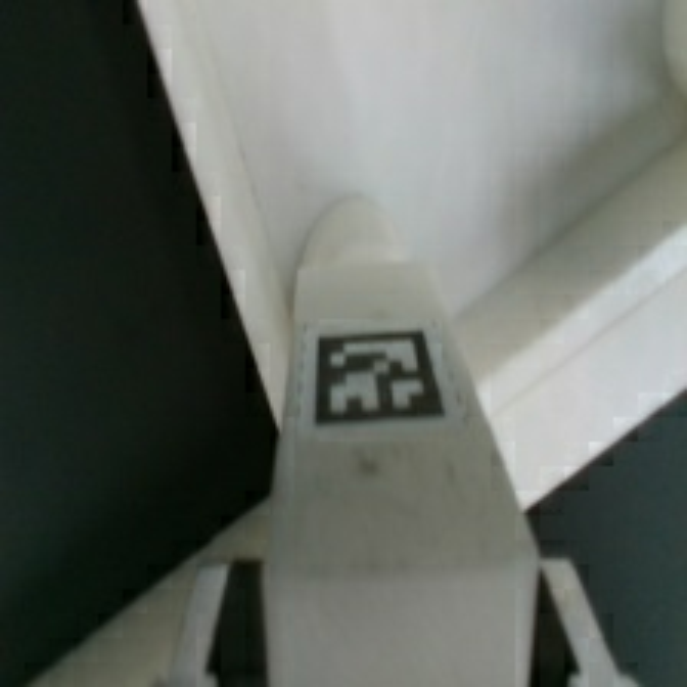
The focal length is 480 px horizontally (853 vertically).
how much farther point (256, 507) is than point (397, 41) = 26 millimeters.
point (207, 243) observed depth = 143 millimeters.
distant one of point (65, 283), point (605, 565) = Point (605, 565).
